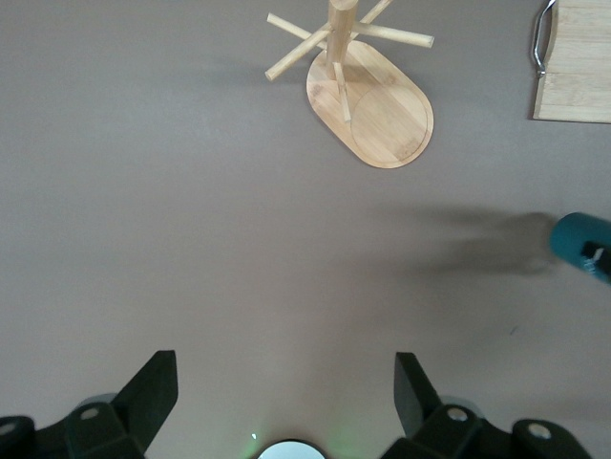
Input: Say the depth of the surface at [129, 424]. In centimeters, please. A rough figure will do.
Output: 11 centimeters.
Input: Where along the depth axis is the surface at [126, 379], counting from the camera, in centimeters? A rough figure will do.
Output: 69 centimeters.
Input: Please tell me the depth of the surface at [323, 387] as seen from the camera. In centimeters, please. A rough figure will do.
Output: 68 centimeters.
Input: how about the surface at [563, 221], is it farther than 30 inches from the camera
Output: No.
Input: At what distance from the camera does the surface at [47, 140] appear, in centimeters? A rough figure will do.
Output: 61 centimeters.
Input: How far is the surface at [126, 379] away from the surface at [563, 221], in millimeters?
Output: 816 millimeters.
